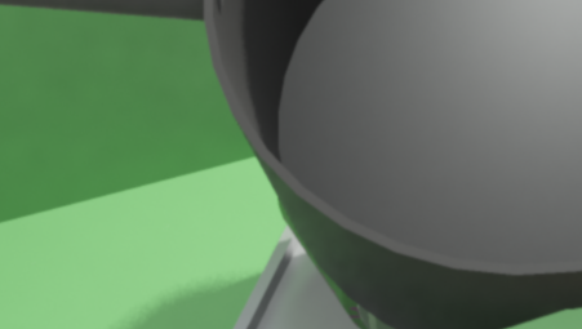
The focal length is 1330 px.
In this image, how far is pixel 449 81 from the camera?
0.522m

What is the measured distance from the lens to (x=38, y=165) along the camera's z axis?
0.637 meters

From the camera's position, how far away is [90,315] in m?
0.590

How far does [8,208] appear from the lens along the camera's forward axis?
2.111 ft

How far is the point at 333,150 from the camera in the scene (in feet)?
1.702

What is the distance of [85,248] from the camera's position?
2.062 ft

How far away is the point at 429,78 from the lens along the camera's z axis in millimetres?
524

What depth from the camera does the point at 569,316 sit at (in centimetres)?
40.9
